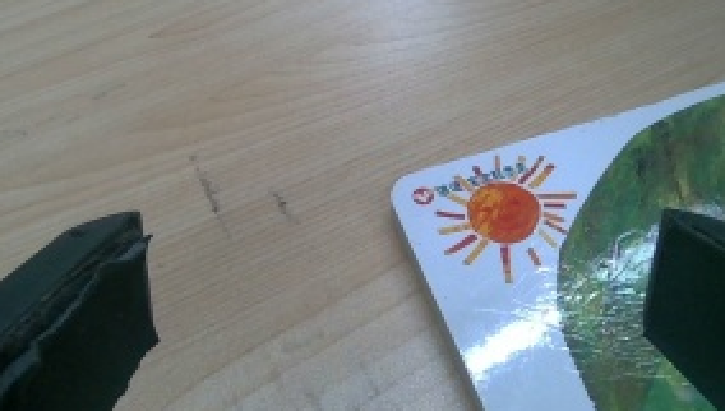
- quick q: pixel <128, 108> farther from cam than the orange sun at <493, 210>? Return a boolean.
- True
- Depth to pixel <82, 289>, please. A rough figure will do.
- 0.07 m
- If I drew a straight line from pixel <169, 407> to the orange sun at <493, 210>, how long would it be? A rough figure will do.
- 0.11 m
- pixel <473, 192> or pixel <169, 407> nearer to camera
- Pixel <169, 407>
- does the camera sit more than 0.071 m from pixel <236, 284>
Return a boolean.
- True
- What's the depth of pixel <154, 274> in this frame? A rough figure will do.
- 0.18 m
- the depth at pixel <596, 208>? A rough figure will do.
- 0.17 m
